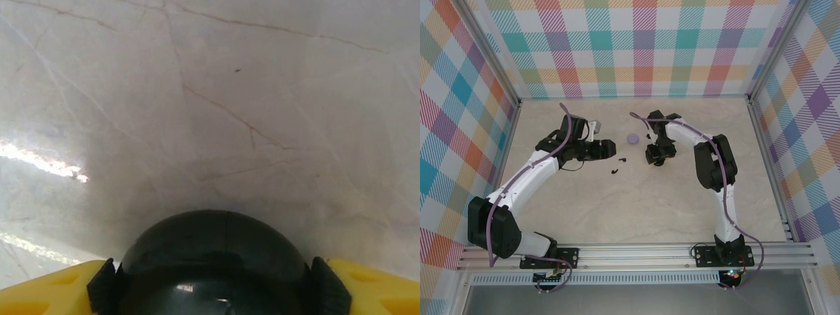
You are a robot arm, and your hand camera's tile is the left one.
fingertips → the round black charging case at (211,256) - 0.8 inches
